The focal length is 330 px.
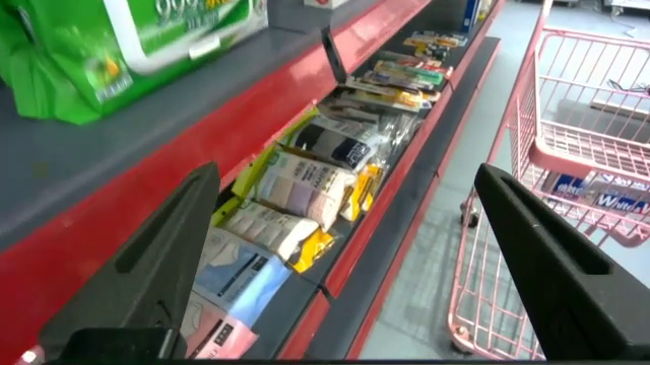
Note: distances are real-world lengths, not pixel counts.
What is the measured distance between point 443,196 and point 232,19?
131.9 cm

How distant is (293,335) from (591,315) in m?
0.52

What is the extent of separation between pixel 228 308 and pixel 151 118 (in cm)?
39.0

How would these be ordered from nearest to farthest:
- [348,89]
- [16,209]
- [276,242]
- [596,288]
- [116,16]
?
1. [596,288]
2. [16,209]
3. [116,16]
4. [276,242]
5. [348,89]

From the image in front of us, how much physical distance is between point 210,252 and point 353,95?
629 millimetres

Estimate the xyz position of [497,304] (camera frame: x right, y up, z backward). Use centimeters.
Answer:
(55.7, -38.1, -108.8)

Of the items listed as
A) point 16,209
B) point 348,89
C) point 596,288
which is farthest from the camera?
point 348,89

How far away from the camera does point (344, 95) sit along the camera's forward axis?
98.8cm

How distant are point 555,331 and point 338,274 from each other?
0.55m

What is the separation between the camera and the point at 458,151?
163.4 cm

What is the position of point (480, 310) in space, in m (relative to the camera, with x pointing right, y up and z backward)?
(0.493, -0.392, -1.064)

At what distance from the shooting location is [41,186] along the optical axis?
158mm

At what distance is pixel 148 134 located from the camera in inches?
7.26

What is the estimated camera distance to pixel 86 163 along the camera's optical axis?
0.17 meters

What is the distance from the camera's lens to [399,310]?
1079 mm

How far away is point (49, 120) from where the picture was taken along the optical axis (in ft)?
0.67

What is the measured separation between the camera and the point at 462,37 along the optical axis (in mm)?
1354

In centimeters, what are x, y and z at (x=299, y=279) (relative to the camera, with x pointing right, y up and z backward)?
(-4.6, -16.1, -58.9)

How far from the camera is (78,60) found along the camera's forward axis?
17.6cm

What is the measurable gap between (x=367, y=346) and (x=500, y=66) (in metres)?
2.10

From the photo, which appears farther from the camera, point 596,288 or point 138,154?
point 138,154

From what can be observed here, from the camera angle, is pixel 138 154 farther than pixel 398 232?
No

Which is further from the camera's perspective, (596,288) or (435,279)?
(435,279)
